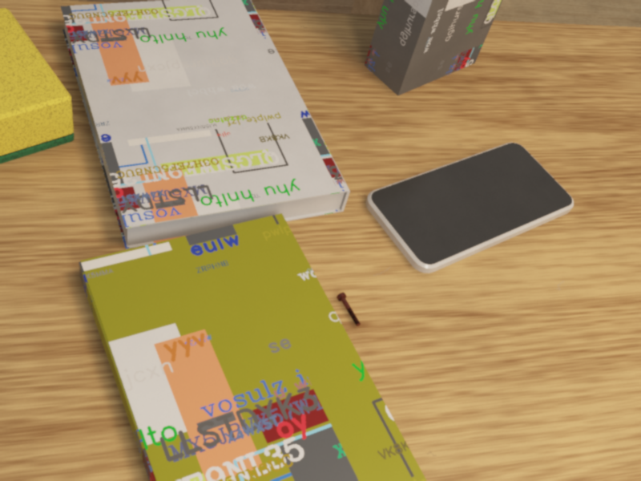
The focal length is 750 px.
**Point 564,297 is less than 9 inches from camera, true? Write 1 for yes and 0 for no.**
0

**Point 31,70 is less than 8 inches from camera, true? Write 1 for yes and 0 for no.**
0

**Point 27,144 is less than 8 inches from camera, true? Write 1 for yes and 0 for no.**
0

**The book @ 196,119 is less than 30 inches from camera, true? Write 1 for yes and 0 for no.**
1

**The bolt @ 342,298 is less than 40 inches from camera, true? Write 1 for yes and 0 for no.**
1

